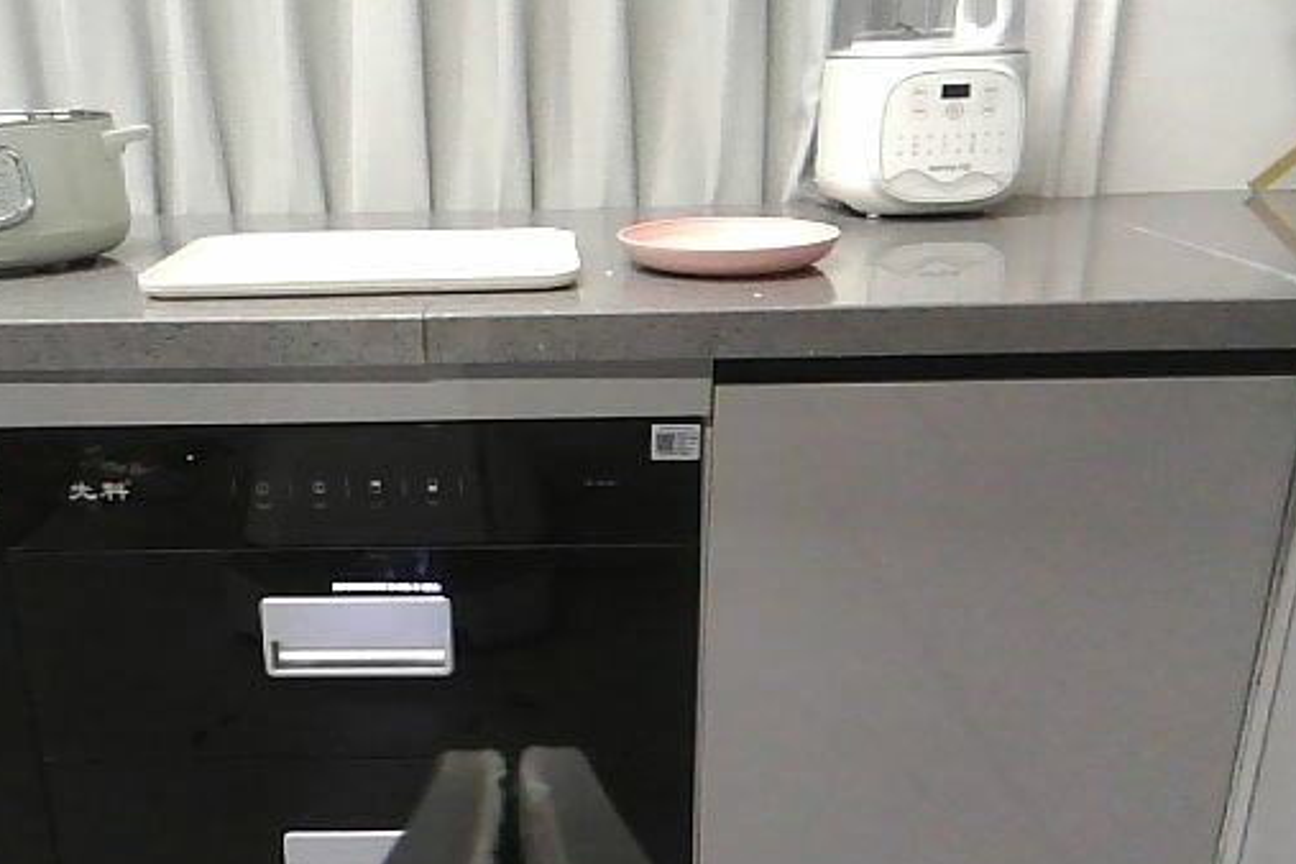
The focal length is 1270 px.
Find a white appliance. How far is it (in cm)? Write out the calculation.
Position in the image: (918, 134)
Endpoints: (824, 84), (1023, 84)
Span in the image = 1023 - 824 = 199 px
Actual span ≈ 20.4 cm
Distance = focal length × actual span / span in the image = 1270 × 20.4 / 199 = 130.2 cm
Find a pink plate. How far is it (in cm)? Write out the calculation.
Position in the image: (732, 254)
Endpoints: (627, 246), (832, 246)
Span in the image = 832 - 627 = 205 px
Actual span ≈ 17.2 cm
Distance = focal length × actual span / span in the image = 1270 × 17.2 / 205 = 106.6 cm
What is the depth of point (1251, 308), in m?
0.952
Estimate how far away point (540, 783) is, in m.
0.108
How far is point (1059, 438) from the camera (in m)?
1.000
